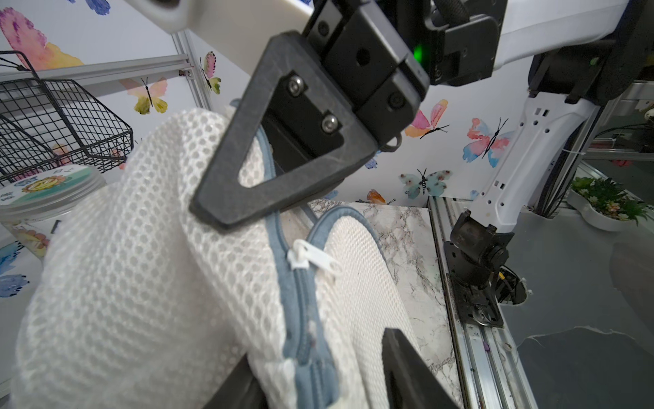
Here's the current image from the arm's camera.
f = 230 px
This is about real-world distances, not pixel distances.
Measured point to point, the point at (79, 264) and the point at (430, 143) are seven hundred eight millimetres apart.
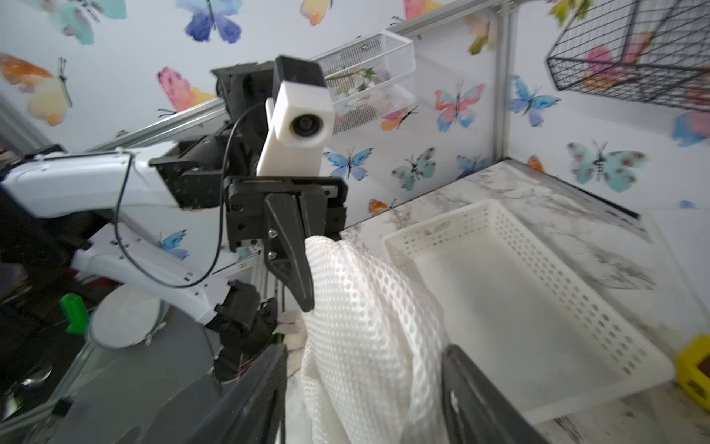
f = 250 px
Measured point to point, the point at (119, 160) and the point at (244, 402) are two hundred ninety-four millimetres apart.
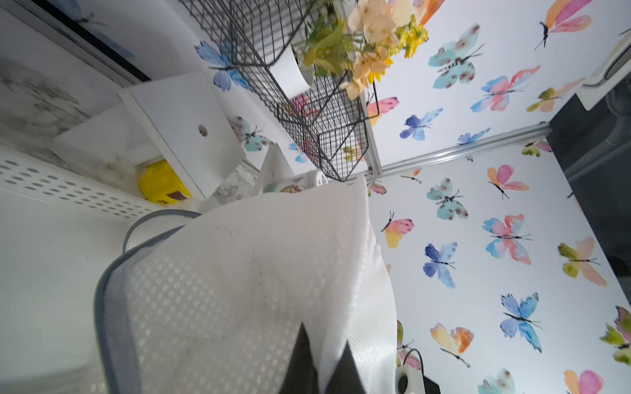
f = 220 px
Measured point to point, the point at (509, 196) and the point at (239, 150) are eight hundred twenty-six millimetres apart.
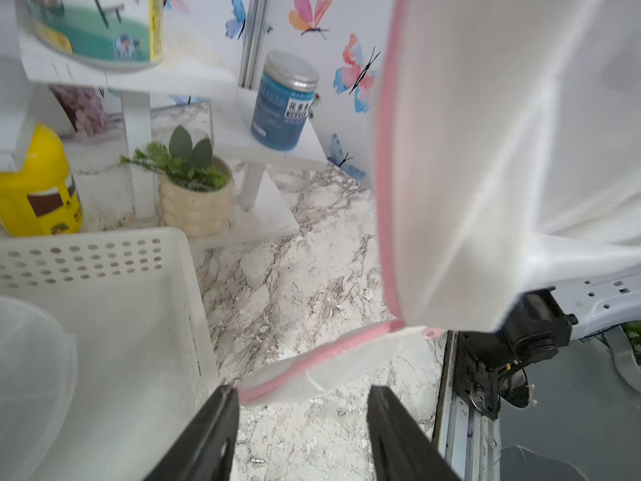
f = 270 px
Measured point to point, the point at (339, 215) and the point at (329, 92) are three hundred seven millimetres apart.
